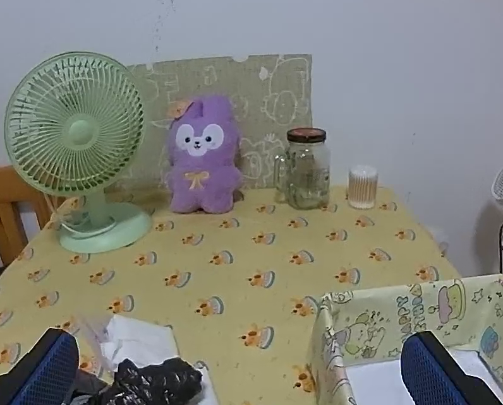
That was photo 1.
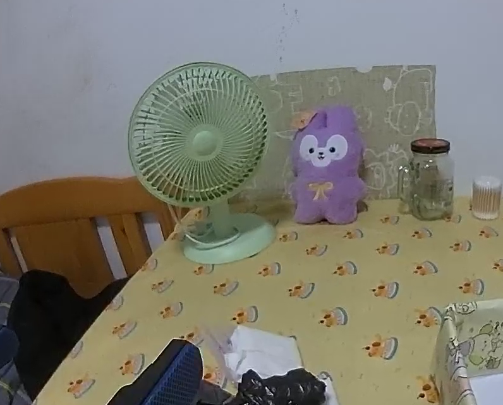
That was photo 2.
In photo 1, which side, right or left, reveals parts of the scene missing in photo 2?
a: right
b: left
a: right

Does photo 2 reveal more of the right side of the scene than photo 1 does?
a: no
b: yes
a: no

